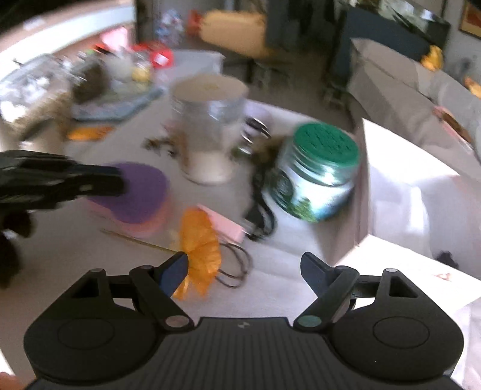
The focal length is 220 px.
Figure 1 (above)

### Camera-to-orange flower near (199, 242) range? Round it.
Its depth is about 6in.

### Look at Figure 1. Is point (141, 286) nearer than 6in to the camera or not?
Yes

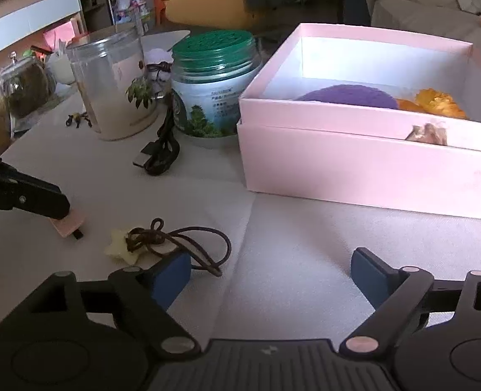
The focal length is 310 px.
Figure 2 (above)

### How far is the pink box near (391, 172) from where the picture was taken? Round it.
Somewhere near 6in.

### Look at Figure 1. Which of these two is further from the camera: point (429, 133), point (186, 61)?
The more distant is point (186, 61).

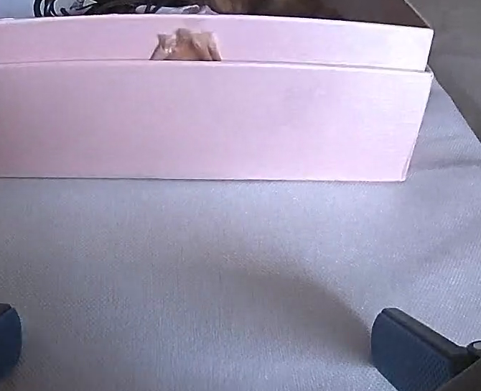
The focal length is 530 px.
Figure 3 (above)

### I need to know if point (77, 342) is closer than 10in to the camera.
Yes

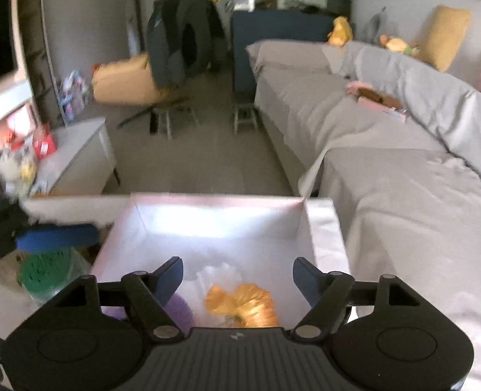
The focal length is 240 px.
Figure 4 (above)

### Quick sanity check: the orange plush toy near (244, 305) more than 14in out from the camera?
No

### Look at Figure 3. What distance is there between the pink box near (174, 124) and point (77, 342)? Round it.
My estimate is 3in.

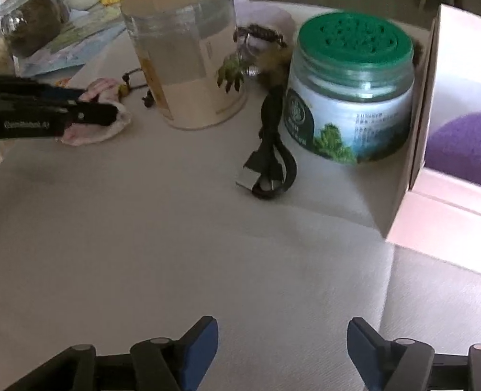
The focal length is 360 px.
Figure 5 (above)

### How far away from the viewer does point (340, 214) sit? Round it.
8in from the camera.

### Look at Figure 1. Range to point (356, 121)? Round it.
About 51in from the camera.

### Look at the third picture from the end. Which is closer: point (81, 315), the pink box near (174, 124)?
point (81, 315)

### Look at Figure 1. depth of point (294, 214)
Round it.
Point (294, 214) sits about 8in away.

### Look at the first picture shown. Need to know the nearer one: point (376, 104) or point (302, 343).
Point (302, 343), I think.

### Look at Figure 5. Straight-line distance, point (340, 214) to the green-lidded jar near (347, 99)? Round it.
Looks like 3in.

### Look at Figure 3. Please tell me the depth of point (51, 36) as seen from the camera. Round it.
Roughly 7in.

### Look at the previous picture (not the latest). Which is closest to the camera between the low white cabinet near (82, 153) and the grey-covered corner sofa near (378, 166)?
It looks like the grey-covered corner sofa is nearer.

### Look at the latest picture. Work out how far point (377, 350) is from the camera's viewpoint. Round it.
I'd estimate 4in.

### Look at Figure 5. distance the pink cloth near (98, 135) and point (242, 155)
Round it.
Approximately 5in.

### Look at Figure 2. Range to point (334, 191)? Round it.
Roughly 7in from the viewpoint.

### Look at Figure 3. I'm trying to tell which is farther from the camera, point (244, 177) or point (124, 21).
Point (244, 177) is the more distant one.

